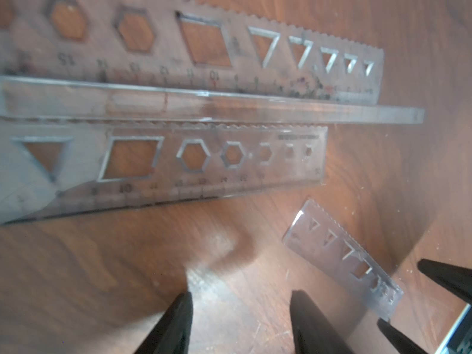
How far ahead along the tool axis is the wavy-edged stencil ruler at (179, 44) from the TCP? 3.2 cm or so.
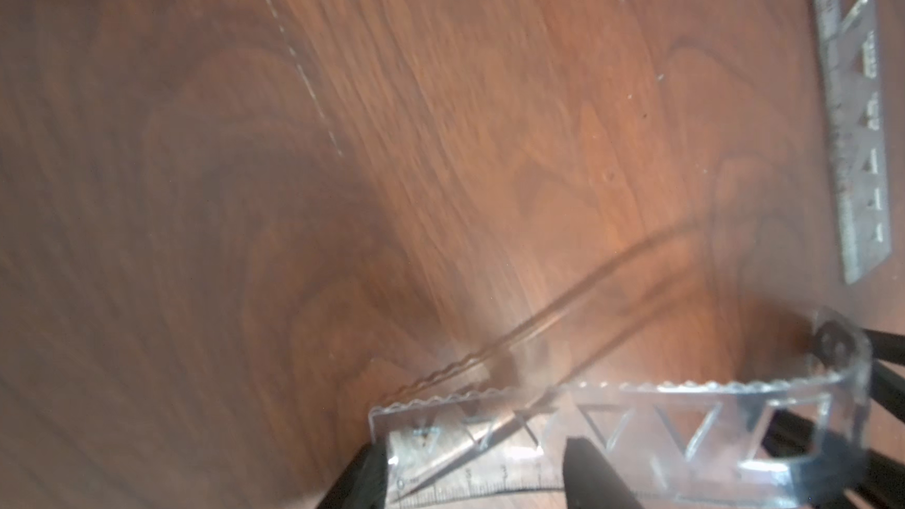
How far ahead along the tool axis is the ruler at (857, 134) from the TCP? 8.1 cm or so.
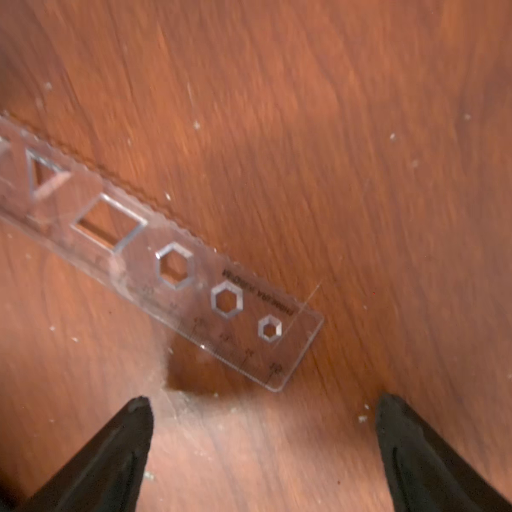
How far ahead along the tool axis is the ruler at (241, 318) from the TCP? 1.5 cm or so.
